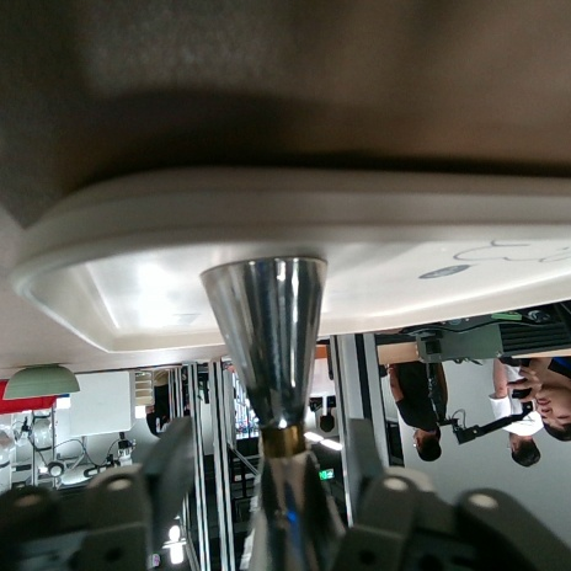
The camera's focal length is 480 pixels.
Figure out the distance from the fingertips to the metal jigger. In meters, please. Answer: Roughly 0.069 metres
